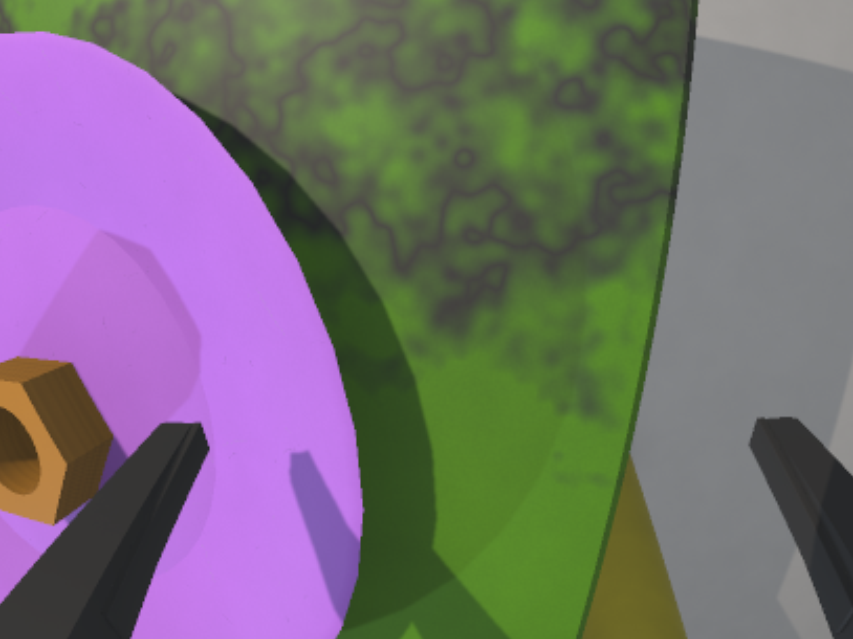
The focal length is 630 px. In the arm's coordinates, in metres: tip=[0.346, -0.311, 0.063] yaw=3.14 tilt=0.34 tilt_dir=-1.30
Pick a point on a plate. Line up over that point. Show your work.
Plate: at (156, 323)
Going straight down, the gripper lands at: (493, 381)
Gap right in the picture ≈ -0.080 m
Gap up in the picture ≈ 0.012 m
Picture right, in the arm's axes = (cos(yaw), sin(yaw)) = (cos(3.14), sin(3.14)) = (-1.000, 0.002)
Picture up, in the arm's axes = (-sin(yaw), cos(yaw)) = (-0.002, -1.000)
Move = gap right · picture right + gap up · picture up = -0.080 · (-1.000, 0.002) + 0.012 · (-0.002, -1.000) = (0.080, -0.012) m
Target = tip + move = (0.346, -0.311) + (0.080, -0.012) = (0.426, -0.323) m
Distance to move = √(0.080² + (-0.012)²) = 0.081 m
Lined up to begin with (within 0.02 m)? 0.081 ≥ 0.02, so no
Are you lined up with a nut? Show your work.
Nut: at (55, 432)
Going straight down, the gripper lands at: (493, 381)
Gap right in the picture ≈ -0.103 m
Gap up in the picture ≈ -0.012 m
Picture right, in the arm's axes = (cos(yaw), sin(yaw)) = (cos(3.14), sin(3.14)) = (-1.000, 0.002)
Picture up, in the arm's axes = (-sin(yaw), cos(yaw)) = (-0.002, -1.000)
Move = gap right · picture right + gap up · picture up = -0.103 · (-1.000, 0.002) + (-0.012) · (-0.002, -1.000) = (0.103, 0.012) m
Target = tip + move = (0.346, -0.311) + (0.103, 0.012) = (0.449, -0.299) m
Distance to move = √(0.103² + 0.012²) = 0.104 m
Lined up (within 0.02 m)? 0.104 ≥ 0.02, so no
